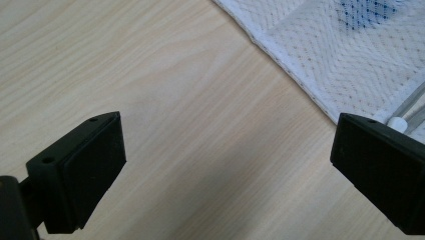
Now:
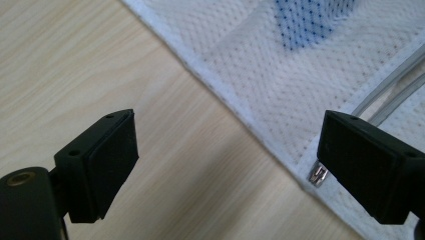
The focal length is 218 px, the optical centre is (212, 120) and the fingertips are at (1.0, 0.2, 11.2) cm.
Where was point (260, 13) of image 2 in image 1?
out of view
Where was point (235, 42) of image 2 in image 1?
[300, 19]
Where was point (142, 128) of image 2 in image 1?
[212, 93]
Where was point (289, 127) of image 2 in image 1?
[352, 99]
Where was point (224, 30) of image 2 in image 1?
[288, 8]
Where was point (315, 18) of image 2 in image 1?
out of view
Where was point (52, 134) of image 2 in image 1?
[131, 95]
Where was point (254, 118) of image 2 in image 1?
[318, 89]
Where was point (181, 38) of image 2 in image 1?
[249, 14]
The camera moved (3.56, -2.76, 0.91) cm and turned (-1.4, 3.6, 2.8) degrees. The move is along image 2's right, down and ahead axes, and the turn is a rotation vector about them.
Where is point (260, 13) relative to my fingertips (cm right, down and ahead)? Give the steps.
Match in image 1: out of view, so can't triangulate
Estimated depth ≈ 16.4 cm
Right of the camera = (x − centre x) × depth ÷ focal length = (260 − 212) × 16.4 ÷ 218 = 3.6 cm
Down from the camera = (y − centre y) × depth ÷ focal length = (13 − 120) × 16.4 ÷ 218 = -8.0 cm
Offset = (right, down, depth) − fingertips = (3.6, -8.0, 16.4) − (1.0, 0.2, 11.2) = (2.6, -8.2, 5.2) cm
Is that point where the fingertips would close? no
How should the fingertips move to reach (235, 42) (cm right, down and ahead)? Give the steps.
Match in image 1: (300, 19)
Lens distortion: small
Corrected for the turn = (300, 19) rotated by (1.4, -3.6, -2.8) degrees = (280, 11)
Parallax in x = 280 − 235 = 45 px
Pixels from centre = 280 − 212 = 68 px
Depth = (focal length × move right − pixels from centre × move ahead) ÷ parallax = (218 × 3.56 − 68 × 0.91) ÷ 45 = (776.08 − 61.88) ÷ 45 = 714.2 ÷ 45 = 15.9 cm
Right of the camera = (x − centre x) × depth ÷ focal length = (235 − 212) × 15.9 ÷ 218 = 1.7 cm
Down from the camera = (y − centre y) × depth ÷ focal length = (42 − 120) × 15.9 ÷ 218 = -5.7 cm
Offset = (right, down, depth) − fingertips = (1.7, -5.7, 15.9) − (1.0, 0.2, 11.2) = (0.7, -5.9, 4.7) cm
Is that point where the fingertips would close? no
